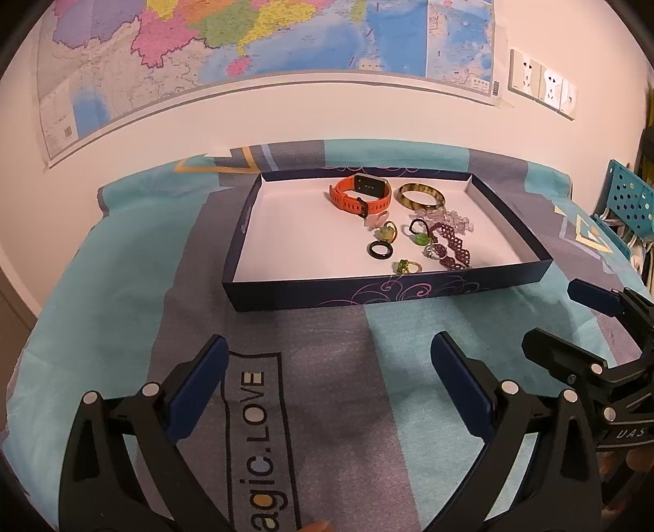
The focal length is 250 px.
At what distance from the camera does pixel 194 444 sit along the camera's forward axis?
0.350 ft

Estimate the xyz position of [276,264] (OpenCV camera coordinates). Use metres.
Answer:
(-0.045, 0.000, 0.217)

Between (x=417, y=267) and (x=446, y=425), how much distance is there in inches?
5.37

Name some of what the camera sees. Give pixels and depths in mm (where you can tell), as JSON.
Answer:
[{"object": "wall", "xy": [249, 112], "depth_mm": 312}, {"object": "purple bead bracelet", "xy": [452, 244]}, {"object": "orange watch", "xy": [351, 196]}, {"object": "dark blue tray", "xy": [286, 293], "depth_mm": 171}, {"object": "clear bead bracelet", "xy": [458, 218]}, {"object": "black ring", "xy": [381, 249]}]

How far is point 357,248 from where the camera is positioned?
0.763 ft

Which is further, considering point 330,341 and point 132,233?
point 132,233

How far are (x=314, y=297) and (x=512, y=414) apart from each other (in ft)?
0.474

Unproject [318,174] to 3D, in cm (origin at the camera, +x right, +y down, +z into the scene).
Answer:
(-1.3, -11.3, 30.3)

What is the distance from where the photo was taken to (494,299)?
186 mm

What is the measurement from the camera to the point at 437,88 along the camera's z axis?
0.301 meters

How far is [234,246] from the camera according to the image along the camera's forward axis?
0.195 meters

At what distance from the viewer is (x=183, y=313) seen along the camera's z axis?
0.179 metres

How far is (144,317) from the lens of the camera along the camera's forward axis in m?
0.173

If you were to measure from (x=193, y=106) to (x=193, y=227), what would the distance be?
20.5 cm

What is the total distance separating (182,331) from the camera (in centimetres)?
16.6

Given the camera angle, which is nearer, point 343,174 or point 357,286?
point 357,286

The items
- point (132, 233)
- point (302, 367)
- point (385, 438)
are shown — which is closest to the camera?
point (385, 438)

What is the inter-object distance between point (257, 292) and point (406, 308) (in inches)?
4.36
